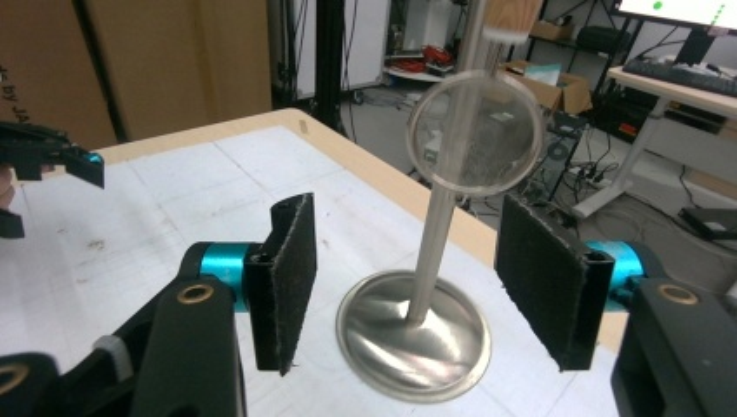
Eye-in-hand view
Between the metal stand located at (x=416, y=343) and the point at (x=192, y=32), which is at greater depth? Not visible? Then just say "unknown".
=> the point at (x=192, y=32)
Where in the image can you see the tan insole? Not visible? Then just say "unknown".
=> unknown
